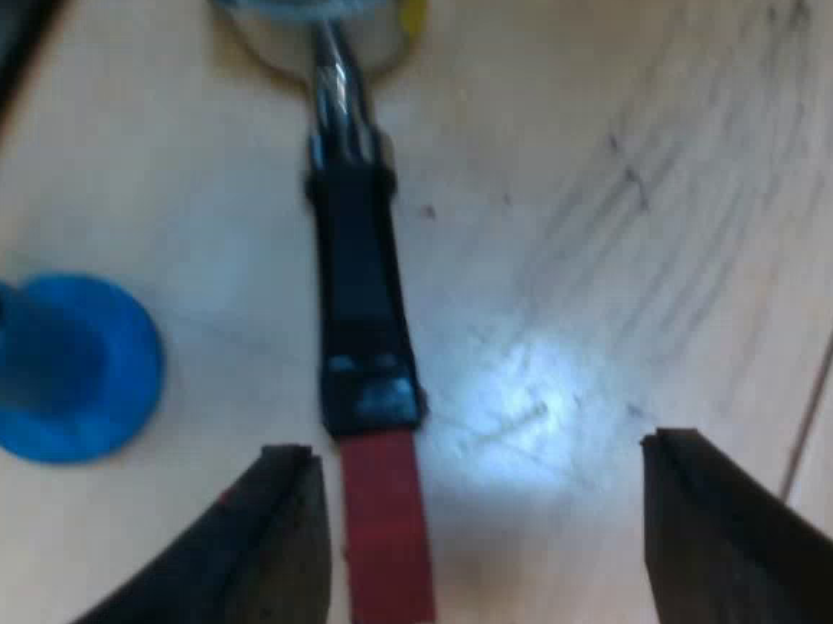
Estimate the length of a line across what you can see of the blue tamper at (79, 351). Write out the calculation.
Actual size ~ 5.0 cm
Endpoints: (79, 274), (79, 463)
Size in the image = 463 - 274 = 189 px
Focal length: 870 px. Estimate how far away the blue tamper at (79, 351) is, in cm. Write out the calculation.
Distance from the camera = focal length * actual size / size in the image = 870 * 5.0 / 189 = 23.0 cm
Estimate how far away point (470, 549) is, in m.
0.240
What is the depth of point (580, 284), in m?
0.256
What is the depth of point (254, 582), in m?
0.085
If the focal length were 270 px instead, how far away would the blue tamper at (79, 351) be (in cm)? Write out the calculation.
Distance from the camera = focal length * actual size / size in the image = 270 * 5.0 / 189 = 7.1 cm
